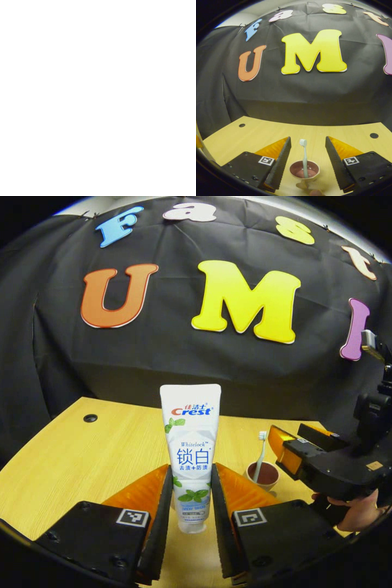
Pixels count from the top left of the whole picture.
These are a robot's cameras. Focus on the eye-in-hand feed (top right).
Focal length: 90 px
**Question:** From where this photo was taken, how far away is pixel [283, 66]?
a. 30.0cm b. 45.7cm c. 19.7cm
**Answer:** b.

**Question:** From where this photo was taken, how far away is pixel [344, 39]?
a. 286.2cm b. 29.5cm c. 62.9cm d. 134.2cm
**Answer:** b.

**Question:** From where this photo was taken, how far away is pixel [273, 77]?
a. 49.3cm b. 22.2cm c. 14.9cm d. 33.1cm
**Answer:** a.

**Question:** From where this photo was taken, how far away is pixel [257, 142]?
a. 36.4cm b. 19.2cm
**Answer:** a.

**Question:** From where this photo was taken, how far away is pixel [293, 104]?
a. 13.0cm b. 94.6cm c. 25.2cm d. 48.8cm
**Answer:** d.

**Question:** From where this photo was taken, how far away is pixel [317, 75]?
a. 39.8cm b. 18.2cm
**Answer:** a.

